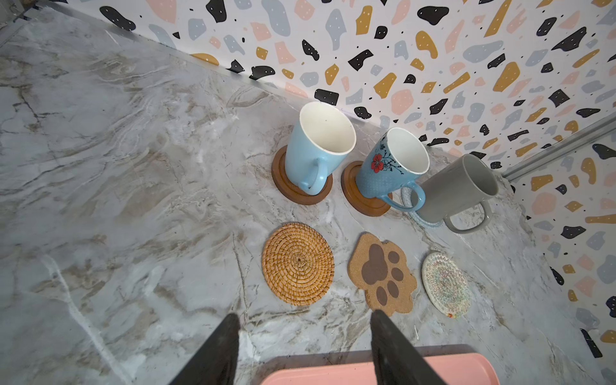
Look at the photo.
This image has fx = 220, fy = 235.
depth to the spot at 182,98 (centimetres) = 35
lens-to-spot at 248,98 distance (centimetres) = 40
the spot at 133,335 distance to camera (centimetres) = 21
distance from the spot at 182,98 to the spot at 546,210 (centimetres) = 95
which nearer the spot at 74,300 vs the spot at 276,89 = spot at 74,300
far object the spot at 543,21 vs the spot at 546,210 = spot at 546,210
the spot at 133,335 ↔ the spot at 248,98 distance (centimetres) = 36
